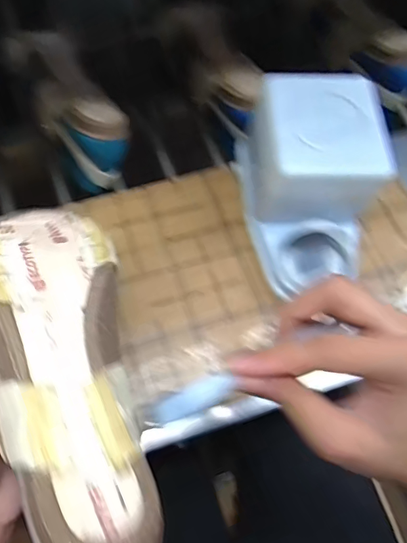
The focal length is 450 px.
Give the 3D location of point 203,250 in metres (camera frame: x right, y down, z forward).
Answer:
(-0.003, -0.019, 0.453)

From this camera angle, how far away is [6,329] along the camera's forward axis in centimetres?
22.9

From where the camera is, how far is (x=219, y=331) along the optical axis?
415mm

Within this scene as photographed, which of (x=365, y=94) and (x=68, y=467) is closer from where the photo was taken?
(x=68, y=467)

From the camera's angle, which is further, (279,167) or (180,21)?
(180,21)

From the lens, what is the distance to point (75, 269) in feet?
0.88

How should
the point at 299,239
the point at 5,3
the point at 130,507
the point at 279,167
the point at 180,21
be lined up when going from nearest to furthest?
the point at 130,507, the point at 279,167, the point at 299,239, the point at 180,21, the point at 5,3

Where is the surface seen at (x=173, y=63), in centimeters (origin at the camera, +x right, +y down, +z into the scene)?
(-4.1, -25.5, 57.3)

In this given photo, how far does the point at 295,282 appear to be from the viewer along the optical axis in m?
0.42

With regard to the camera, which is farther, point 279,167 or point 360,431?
point 279,167

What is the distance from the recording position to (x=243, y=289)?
1.443ft

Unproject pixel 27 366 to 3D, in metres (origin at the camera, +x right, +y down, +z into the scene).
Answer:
(-0.092, 0.050, 0.223)

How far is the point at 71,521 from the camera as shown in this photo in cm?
18.3

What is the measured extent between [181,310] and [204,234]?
8.6cm

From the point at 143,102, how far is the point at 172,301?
0.999ft

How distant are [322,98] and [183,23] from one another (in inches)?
9.31

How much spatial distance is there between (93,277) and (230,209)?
9.42 inches

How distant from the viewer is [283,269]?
0.43m

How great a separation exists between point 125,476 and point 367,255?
1.168 ft

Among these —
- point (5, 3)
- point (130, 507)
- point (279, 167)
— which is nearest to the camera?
point (130, 507)

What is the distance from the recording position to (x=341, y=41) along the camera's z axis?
0.60m

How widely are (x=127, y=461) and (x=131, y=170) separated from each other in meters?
0.46

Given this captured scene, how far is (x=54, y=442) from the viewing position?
20.5 centimetres
